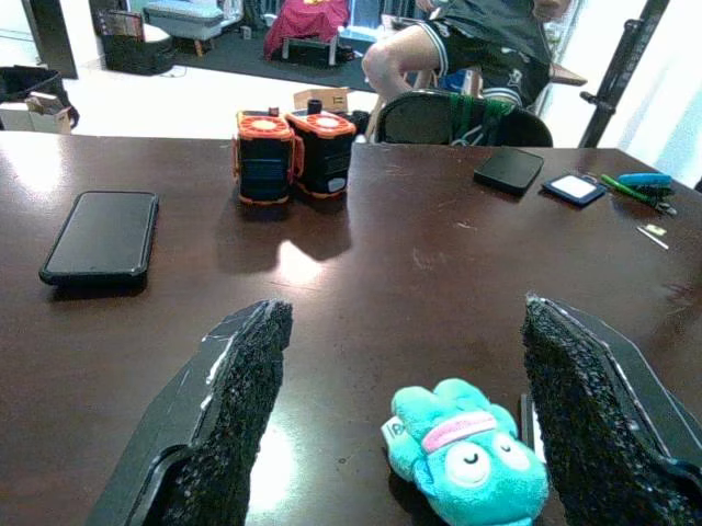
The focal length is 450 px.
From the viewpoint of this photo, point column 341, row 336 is 356 mm away.
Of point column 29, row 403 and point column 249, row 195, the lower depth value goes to point column 29, row 403.
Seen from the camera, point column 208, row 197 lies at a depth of 513 mm.
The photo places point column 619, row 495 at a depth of 68 mm.
